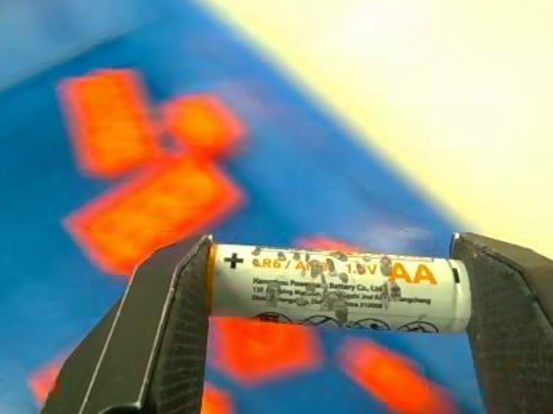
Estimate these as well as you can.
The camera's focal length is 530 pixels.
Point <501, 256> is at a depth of 0.08 m.
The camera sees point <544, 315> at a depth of 0.07 m.
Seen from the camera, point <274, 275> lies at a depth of 0.09 m.
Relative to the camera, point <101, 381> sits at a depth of 0.06 m.
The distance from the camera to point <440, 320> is 0.09 m.
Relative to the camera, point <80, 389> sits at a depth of 0.06 m.
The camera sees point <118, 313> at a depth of 0.07 m.
